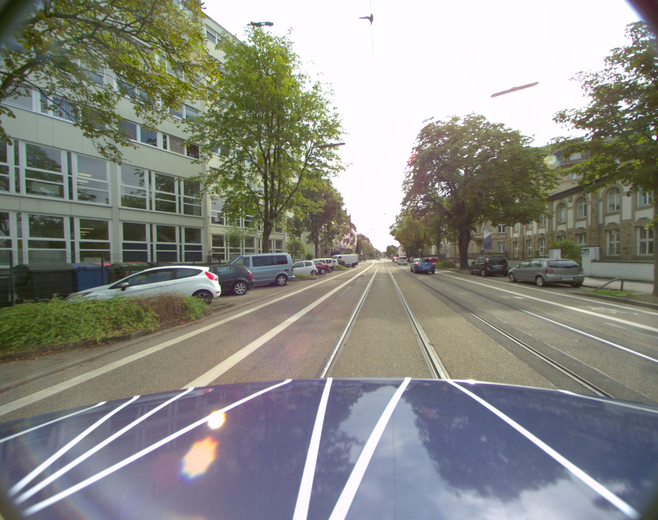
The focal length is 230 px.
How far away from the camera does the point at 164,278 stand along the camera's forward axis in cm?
721

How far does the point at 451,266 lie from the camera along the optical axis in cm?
3078

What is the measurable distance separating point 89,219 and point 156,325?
1395 centimetres

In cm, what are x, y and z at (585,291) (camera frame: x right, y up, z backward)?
(1181, -133, -1071)

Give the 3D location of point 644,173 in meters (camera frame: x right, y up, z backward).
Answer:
(9.55, 2.71, -7.02)

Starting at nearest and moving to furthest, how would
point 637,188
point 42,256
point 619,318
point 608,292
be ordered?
point 619,318 → point 637,188 → point 608,292 → point 42,256

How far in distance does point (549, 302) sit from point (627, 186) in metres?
4.42

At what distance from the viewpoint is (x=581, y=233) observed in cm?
2225

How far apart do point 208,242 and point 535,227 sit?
3767 cm

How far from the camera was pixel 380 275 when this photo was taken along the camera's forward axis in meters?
20.6

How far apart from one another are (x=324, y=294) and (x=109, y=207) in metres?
14.9

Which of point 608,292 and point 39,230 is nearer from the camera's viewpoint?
point 608,292

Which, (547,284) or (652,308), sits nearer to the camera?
(652,308)

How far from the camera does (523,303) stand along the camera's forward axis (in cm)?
794

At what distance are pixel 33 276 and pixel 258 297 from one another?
7749mm

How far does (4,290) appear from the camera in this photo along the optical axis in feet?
24.8

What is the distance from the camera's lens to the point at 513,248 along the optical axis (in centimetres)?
3420

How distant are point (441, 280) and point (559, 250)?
32.1ft

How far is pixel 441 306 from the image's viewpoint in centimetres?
753

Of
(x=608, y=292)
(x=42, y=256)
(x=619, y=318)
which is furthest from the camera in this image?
(x=42, y=256)

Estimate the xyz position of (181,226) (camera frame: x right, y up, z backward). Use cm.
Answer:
(-1135, 271, -1760)

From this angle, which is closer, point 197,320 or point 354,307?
point 197,320

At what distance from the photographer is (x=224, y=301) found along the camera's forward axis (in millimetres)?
9645
